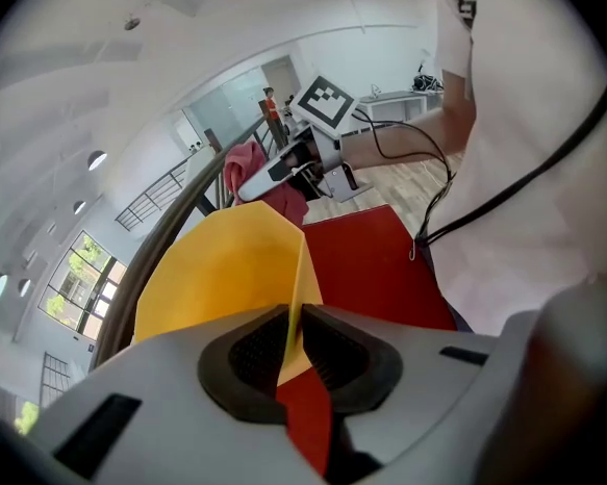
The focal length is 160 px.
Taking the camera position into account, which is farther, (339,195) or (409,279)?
(409,279)

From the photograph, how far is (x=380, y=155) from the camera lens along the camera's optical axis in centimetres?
21.1

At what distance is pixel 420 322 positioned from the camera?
0.886 ft

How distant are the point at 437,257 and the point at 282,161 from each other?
13.86 inches

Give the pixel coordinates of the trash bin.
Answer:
(222,280)

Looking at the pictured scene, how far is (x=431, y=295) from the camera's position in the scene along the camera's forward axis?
0.291 m

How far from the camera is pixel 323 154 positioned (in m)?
0.171

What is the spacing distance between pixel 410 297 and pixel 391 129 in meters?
0.332

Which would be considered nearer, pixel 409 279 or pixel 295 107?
pixel 295 107

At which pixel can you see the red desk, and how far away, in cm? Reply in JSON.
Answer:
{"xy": [373, 270], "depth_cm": 37.9}

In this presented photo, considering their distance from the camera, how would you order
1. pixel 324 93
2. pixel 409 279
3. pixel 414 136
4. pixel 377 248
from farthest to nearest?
1. pixel 377 248
2. pixel 409 279
3. pixel 414 136
4. pixel 324 93

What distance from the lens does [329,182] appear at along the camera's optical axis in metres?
0.196

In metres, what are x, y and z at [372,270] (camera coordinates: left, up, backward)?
(-0.173, -0.071, -0.380)

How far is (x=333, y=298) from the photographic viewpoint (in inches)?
14.55

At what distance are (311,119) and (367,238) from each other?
0.364 m

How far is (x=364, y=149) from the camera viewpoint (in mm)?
204

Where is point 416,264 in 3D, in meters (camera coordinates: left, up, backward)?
(-0.277, -0.058, -0.342)

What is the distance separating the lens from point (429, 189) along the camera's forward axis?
1.327 m

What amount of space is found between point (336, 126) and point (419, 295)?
36.3 centimetres
